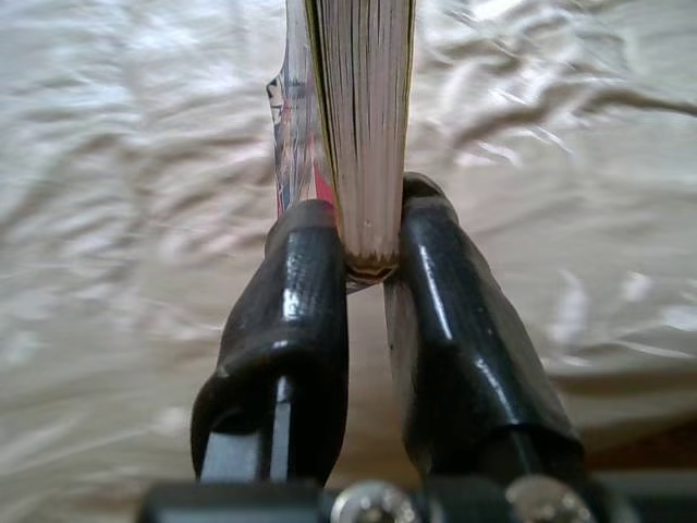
From where this photo was taken, how far away is the book at (358, 120)? Roughly is fine.
=> Approximately 3in.
What's the camera depth reading for pixel (539, 37)? Roughly is fine.
=> The depth is 20in.
What's the distance to pixel (136, 499) from the camera position? Roughly is fine.
=> Depth: 12in.
What depth does the camera see pixel (207, 149) at? Roughly is fine.
=> 17in.
Distance of pixel (154, 209) from camera < 12in? (Y/N)
=> N.
depth of pixel (524, 279)
Roughly is fine.
=> The depth is 14in.
How far does pixel (108, 422) lie from the point of view of this shot? Roughly is fine.
=> About 12in.
